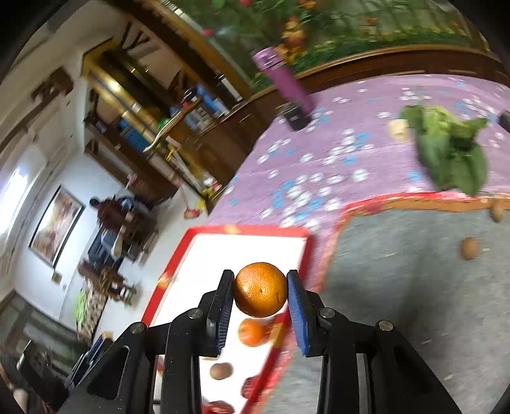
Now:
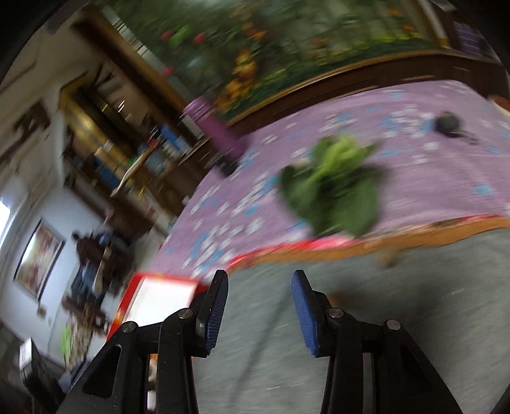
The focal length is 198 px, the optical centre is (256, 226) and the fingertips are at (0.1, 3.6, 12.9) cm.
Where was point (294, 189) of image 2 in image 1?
[420, 142]
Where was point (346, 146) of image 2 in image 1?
[442, 117]
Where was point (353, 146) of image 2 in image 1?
[447, 118]
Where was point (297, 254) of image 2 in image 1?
[428, 203]
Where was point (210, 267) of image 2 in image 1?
[310, 216]
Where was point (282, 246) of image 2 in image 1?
[411, 194]
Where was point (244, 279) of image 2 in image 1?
[370, 226]
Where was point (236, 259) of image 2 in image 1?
[352, 206]
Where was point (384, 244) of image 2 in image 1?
[495, 203]
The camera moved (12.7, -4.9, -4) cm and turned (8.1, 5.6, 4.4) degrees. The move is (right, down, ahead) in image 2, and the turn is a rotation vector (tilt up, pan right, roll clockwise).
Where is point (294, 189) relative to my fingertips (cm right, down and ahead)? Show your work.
Same point in image 1: (420, 142)
Lens distortion: too large to triangulate
Depth by eye ≈ 21.6 cm
Right of the camera ≈ 4.2 cm
Down from the camera ≈ -4.3 cm
From the fingertips = (right, down, depth) - fingertips = (4.2, -4.3, 21.6) - (0.1, 3.6, 12.9) = (4.1, -7.9, 8.7) cm
Is that point where the fingertips would close? no
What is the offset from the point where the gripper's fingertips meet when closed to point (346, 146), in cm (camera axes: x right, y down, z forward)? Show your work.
Same point in image 1: (442, 117)
Lens distortion: too large to triangulate
Depth by eye ≈ 24.6 cm
Right of the camera ≈ 13.0 cm
Down from the camera ≈ -11.5 cm
From the fingertips = (right, down, depth) - fingertips = (13.0, -11.5, 24.6) - (0.1, 3.6, 12.9) = (12.9, -15.1, 11.7) cm
Is that point where the fingertips would close? no
